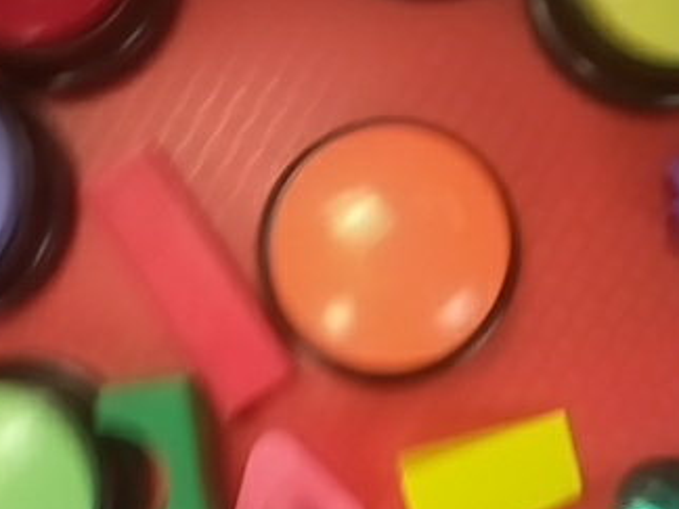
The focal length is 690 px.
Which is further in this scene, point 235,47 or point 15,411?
point 235,47

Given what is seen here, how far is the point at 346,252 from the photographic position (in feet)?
0.69

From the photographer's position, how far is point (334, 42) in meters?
0.25

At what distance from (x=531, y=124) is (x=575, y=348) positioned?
3.13 inches

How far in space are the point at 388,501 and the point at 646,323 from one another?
0.356 ft

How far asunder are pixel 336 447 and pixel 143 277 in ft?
0.29

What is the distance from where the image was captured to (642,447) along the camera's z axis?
23.2cm

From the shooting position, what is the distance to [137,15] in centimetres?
24.1

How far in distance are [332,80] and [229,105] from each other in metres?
0.04

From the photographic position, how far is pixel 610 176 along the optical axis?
0.796ft

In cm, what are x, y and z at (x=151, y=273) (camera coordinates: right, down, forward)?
(-6.4, 0.6, 23.4)

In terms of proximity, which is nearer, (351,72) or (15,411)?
(15,411)

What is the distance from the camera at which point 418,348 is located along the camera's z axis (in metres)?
0.21

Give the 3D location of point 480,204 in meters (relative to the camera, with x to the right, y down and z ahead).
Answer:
(0.043, -0.015, 0.213)

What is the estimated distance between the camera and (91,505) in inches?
8.20

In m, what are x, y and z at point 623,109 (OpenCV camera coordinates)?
(0.099, -0.051, 0.245)

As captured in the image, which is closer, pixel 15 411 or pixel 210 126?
pixel 15 411

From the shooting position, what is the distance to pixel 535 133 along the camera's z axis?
24.5 centimetres

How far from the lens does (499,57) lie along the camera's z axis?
0.814 feet

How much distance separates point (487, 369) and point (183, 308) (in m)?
0.11
